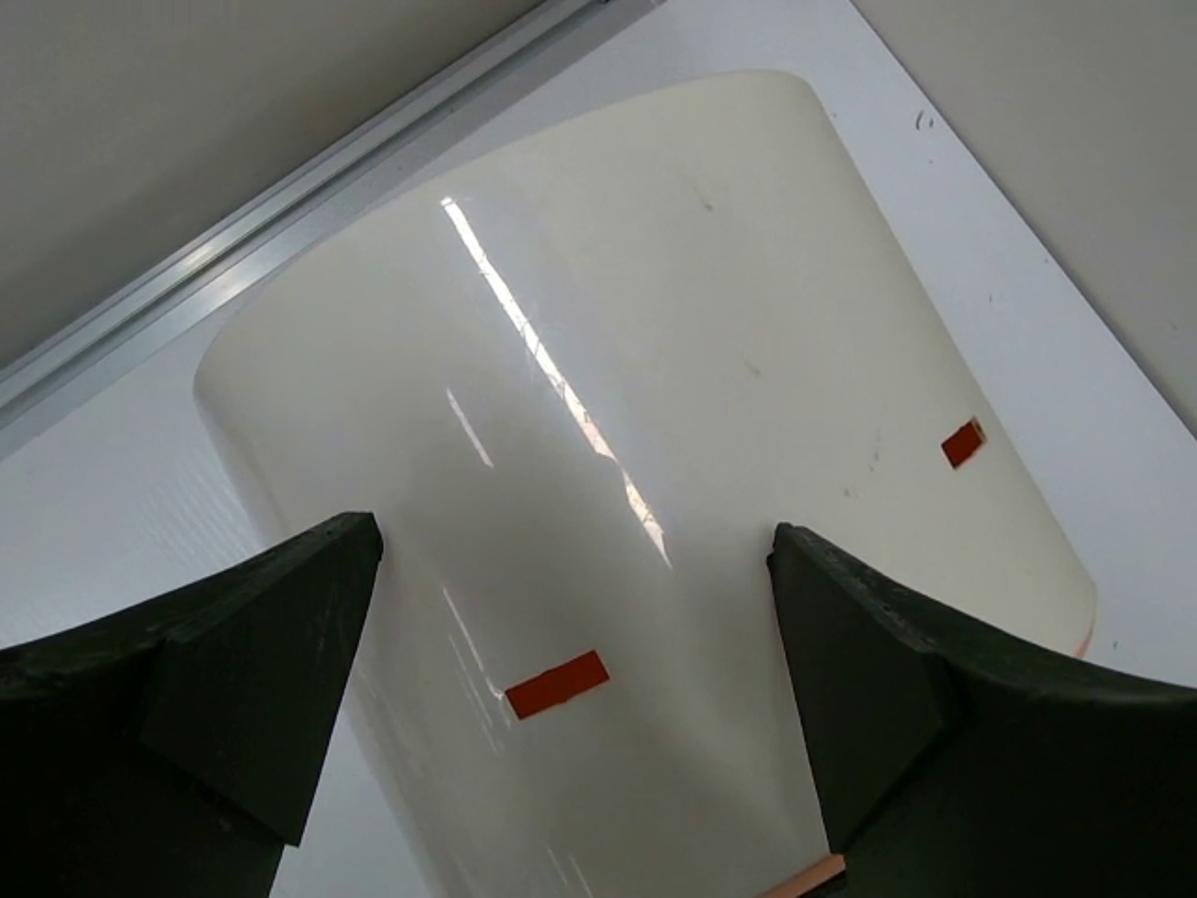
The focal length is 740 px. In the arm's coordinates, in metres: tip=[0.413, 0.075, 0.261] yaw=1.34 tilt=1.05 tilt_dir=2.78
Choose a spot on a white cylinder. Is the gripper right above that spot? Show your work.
White cylinder: pixel (655, 468)
Spot straight below the gripper: (568, 538)
Offset right in the image ≈ 0.014 m
Offset up in the image ≈ 0.012 m
Image right, in the arm's axes = (cos(yaw), sin(yaw)) = (cos(1.34), sin(1.34)) = (0.229, 0.973)
Image up, in the arm's axes = (-sin(yaw), cos(yaw)) = (-0.973, 0.229)
Move = offset right × image right + offset up × image up = 0.014 × (0.229, 0.973) + 0.012 × (-0.973, 0.229) = (-0.008, 0.016) m
Target = tip + move = (0.413, 0.075) + (-0.008, 0.016) = (0.405, 0.091) m
Distance to move = √((-0.008)² + 0.016²) = 0.018 m
Lined up (within 0.02 m)? 0.018 < 0.02, so yes
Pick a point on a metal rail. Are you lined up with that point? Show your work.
Metal rail: pixel (281, 244)
Spot straight below the gripper: (568, 538)
Offset right in the image ≈ -0.114 m
Offset up in the image ≈ 0.167 m
Image right, in the arm's axes = (cos(yaw), sin(yaw)) = (cos(1.34), sin(1.34)) = (0.229, 0.973)
Image up, in the arm's axes = (-sin(yaw), cos(yaw)) = (-0.973, 0.229)
Move = offset right × image right + offset up × image up = -0.114 × (0.229, 0.973) + 0.167 × (-0.973, 0.229) = (-0.189, -0.073) m
Target = tip + move = (0.413, 0.075) + (-0.189, -0.073) = (0.224, 0.002) m
Distance to move = √((-0.189)² + (-0.073)²) = 0.203 m
Lined up (within 0.02 m)? 0.203 ≥ 0.02, so no
